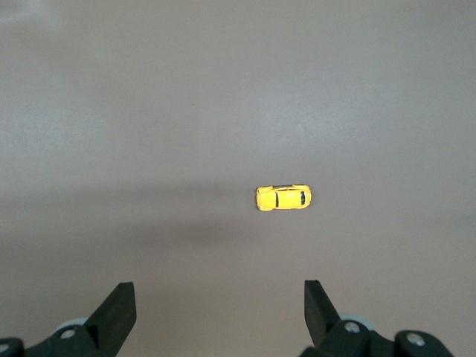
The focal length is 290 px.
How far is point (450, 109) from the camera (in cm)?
55.1
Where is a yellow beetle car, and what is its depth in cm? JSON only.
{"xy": [286, 196], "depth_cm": 55.3}
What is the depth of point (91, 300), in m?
0.616
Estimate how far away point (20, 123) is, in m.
0.587
